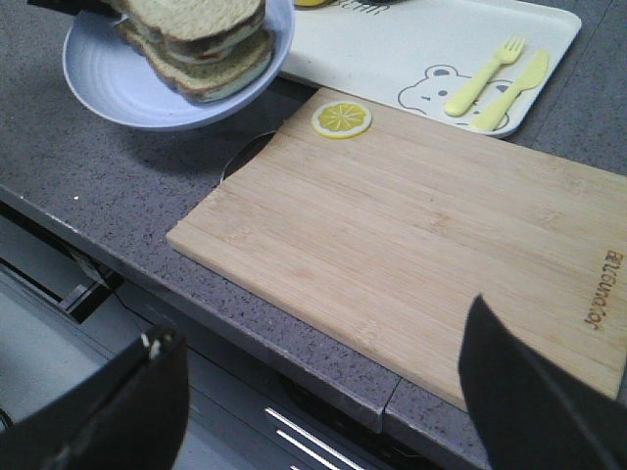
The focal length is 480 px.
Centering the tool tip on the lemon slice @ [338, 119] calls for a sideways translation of 0.8 inches to the right.
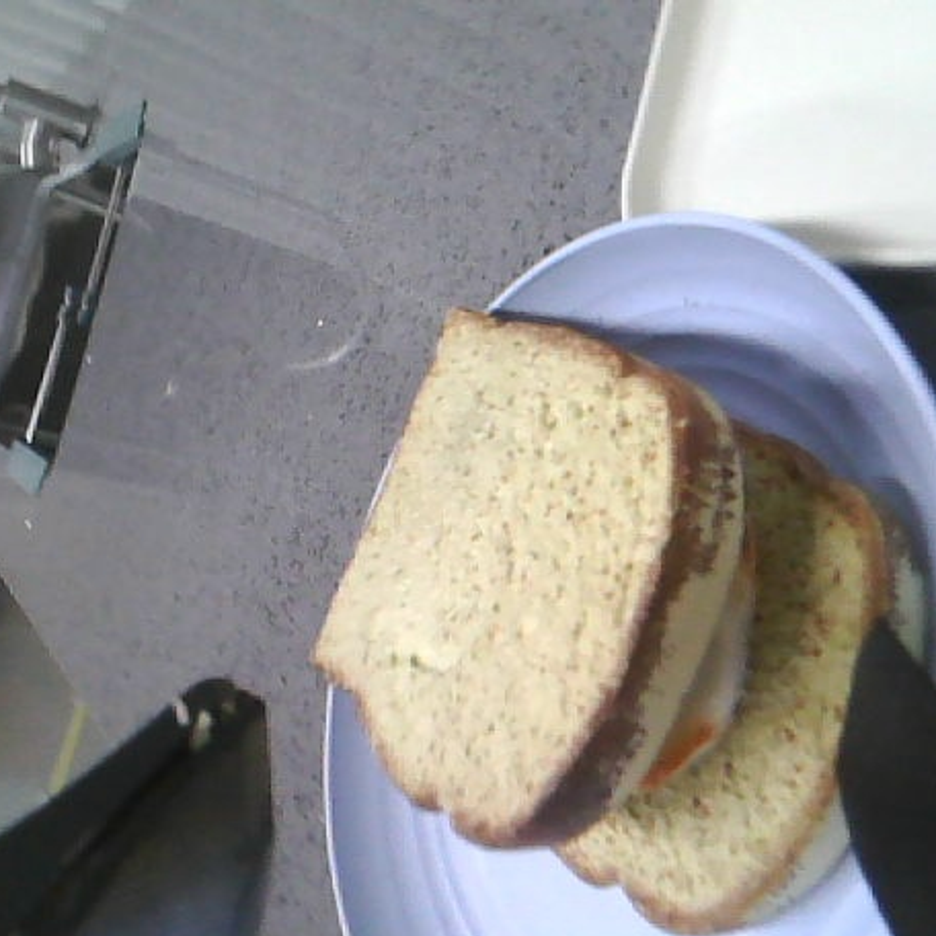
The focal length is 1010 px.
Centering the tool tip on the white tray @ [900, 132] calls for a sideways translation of 3.1 inches to the right.
